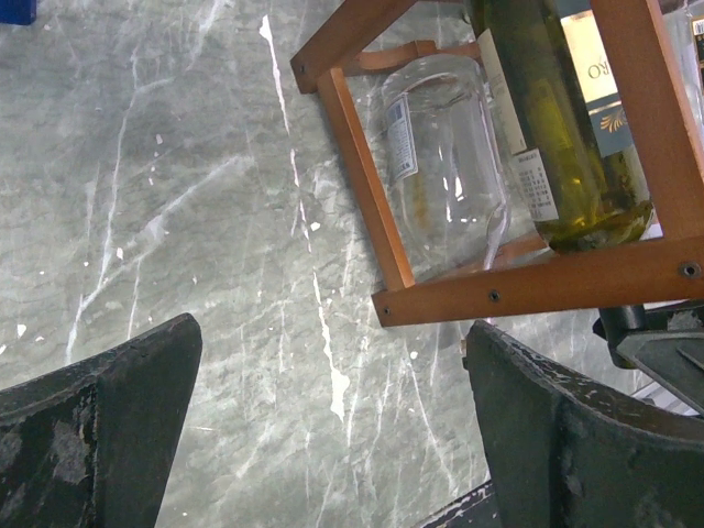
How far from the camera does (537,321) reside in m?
0.524

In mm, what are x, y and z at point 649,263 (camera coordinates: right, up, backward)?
(143, 0, -226)

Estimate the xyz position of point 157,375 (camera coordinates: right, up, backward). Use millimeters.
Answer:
(-47, -27, -114)

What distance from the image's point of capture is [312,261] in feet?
1.223

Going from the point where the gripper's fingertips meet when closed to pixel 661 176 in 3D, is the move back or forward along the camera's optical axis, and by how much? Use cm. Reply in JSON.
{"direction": "forward", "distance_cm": 6.0}

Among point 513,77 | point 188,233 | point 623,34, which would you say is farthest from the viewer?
point 188,233

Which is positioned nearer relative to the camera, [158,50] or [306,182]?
[158,50]

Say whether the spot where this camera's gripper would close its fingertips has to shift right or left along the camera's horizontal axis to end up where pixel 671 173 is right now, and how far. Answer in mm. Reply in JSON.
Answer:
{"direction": "right", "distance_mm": 146}

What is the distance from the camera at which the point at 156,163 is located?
1.033 feet

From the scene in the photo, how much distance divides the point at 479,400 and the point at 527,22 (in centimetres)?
24.3

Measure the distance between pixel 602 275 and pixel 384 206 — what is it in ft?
0.575

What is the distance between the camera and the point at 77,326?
274mm

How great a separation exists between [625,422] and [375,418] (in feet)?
1.085

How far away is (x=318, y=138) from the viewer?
1.295ft

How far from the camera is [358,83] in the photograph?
1.402 ft

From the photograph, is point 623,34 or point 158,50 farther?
point 158,50

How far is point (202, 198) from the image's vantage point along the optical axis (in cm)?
32.9

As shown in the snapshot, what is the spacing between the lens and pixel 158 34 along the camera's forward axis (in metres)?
0.330

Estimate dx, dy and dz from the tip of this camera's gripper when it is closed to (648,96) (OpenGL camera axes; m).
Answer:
(0.135, 0.091, -0.056)

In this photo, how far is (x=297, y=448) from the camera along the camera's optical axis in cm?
34.0

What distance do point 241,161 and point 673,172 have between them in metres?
0.268

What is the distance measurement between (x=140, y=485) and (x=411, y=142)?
0.348 meters

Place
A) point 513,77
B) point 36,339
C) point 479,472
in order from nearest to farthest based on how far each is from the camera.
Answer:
point 36,339, point 513,77, point 479,472

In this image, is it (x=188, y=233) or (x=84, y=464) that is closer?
(x=84, y=464)

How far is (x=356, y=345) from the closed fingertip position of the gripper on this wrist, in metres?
0.239

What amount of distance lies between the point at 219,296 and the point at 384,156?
0.201 m

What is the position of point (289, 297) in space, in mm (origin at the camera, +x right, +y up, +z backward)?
(-46, -25, -356)
